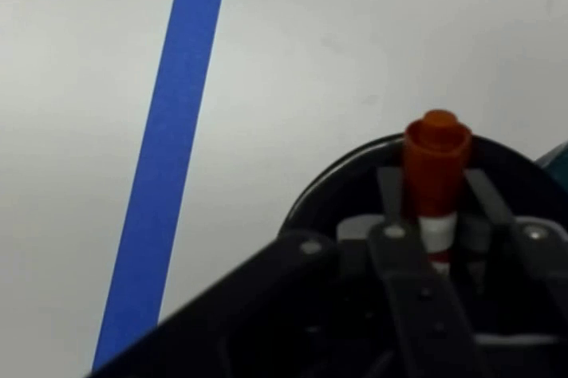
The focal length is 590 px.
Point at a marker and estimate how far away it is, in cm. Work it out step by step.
Pixel: (436, 169)
Opposite edges: (402, 182), (459, 193)
Size in pixels = √((459 − 402)² + (193 − 182)²) = 58 px
Physical size ≈ 1.5 cm
Distance = focal length × physical size / size in pixels = 590 × 1.5 / 58 = 15.3 cm
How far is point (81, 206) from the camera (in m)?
0.267
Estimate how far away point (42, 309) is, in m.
0.257
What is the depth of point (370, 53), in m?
0.283
